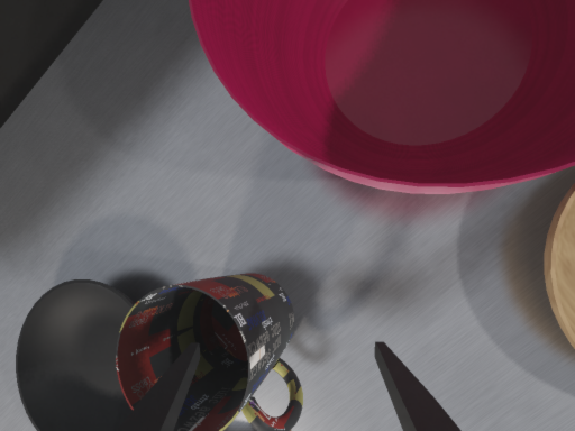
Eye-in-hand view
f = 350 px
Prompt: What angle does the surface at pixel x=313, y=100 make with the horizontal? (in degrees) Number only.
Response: 50

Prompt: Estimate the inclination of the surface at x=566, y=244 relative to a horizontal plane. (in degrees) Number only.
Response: 32

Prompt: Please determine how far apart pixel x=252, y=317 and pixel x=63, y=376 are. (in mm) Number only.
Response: 261

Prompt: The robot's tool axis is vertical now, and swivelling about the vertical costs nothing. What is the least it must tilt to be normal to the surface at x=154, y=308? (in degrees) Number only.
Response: 88

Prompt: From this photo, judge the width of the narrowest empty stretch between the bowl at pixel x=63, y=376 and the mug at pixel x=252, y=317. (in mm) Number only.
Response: 34

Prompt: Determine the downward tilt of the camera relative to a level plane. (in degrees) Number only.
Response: 74

